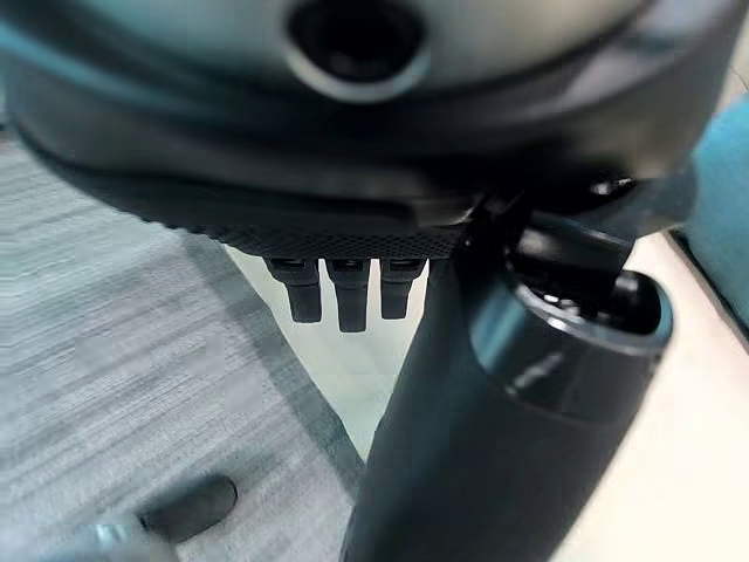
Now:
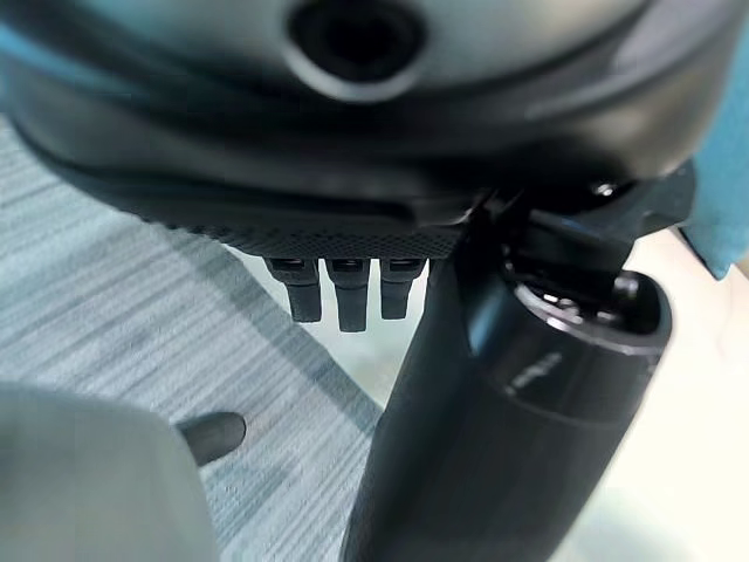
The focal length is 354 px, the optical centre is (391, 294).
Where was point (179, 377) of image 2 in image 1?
[184, 426]
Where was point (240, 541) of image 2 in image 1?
out of view
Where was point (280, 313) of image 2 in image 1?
[300, 368]
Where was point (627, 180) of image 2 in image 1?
on the gripper
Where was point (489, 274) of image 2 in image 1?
on the gripper
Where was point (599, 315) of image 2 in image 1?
on the gripper
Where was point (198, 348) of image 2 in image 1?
[209, 396]
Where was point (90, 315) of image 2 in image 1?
[110, 346]
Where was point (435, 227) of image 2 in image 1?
on the gripper
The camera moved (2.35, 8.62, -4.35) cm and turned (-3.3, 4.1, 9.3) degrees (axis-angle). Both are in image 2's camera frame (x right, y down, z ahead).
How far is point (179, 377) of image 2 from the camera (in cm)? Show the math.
Match in image 1: (184, 426)
Lens distortion: small
Corrected for the turn = (184, 426) rotated by (3.3, -4.1, -9.3) degrees = (177, 443)
Shift in y = 443 - 377 = 66 px
Pixels from centre = 443 - 294 = 149 px
Depth = (focal length * move down - pixels from centre * move ahead) / shift = (354 * 8.62 - 149 * (-4.35)) / 66 = (3051.48 - (-648.15)) / 66 = 3699.63 / 66 = 56.1 cm
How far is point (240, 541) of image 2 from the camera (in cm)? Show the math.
Match in image 1: out of view, so can't triangulate
Depth by eye: about 56.8 cm
